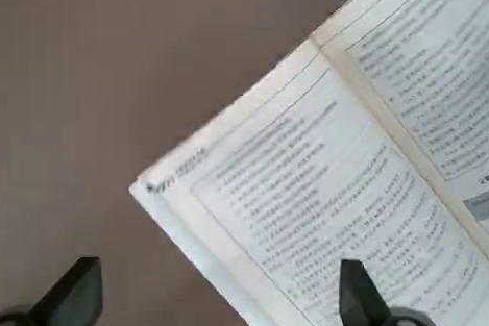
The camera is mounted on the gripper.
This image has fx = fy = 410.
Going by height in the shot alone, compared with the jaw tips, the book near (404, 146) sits higher.
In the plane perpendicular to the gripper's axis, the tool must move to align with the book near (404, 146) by 12 cm to the right and 3 cm up.
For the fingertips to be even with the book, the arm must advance 13 cm.
